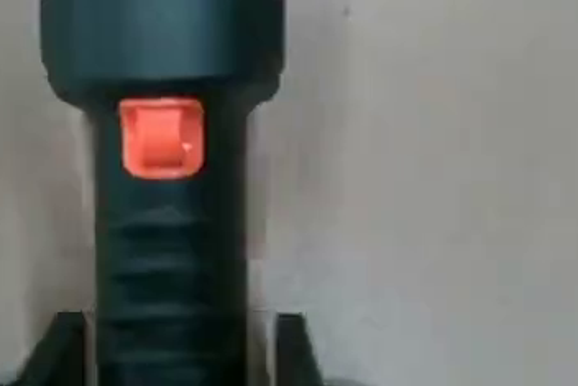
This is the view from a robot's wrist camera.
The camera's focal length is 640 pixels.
Current distance from fingertips to the scanner seen at (168, 276), in centimeters?
~4.4 centimeters
